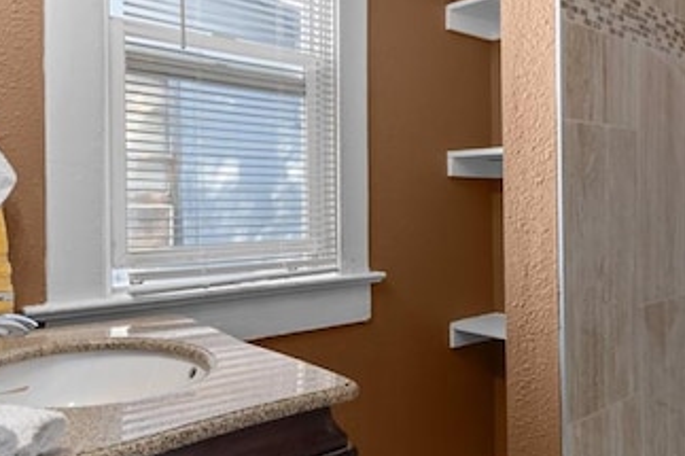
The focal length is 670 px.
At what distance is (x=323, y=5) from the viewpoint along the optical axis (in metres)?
2.05

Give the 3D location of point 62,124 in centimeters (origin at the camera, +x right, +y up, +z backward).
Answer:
(-62, 24, -162)

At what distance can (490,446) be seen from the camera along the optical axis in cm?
252

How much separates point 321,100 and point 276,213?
1.22ft

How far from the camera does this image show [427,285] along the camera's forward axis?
2320mm

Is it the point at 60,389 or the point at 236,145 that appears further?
the point at 236,145

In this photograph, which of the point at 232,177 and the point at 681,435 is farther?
the point at 232,177

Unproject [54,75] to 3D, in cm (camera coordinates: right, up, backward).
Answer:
(-63, 35, -161)

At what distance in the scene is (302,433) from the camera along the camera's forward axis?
102 centimetres

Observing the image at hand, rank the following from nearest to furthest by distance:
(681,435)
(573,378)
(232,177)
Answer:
1. (573,378)
2. (681,435)
3. (232,177)

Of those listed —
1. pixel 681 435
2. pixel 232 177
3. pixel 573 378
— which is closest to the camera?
pixel 573 378

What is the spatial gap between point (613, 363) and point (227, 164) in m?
1.14

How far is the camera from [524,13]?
130cm

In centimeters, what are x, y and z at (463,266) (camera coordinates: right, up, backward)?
(45, -14, -242)

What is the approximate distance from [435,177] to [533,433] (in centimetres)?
116

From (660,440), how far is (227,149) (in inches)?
53.5

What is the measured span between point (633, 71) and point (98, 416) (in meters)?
1.24

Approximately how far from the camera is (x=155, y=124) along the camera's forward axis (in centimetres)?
180

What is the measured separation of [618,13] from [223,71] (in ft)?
3.48

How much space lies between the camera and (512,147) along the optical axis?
1.34m

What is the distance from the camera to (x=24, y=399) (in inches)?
52.8

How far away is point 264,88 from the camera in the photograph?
77.6 inches
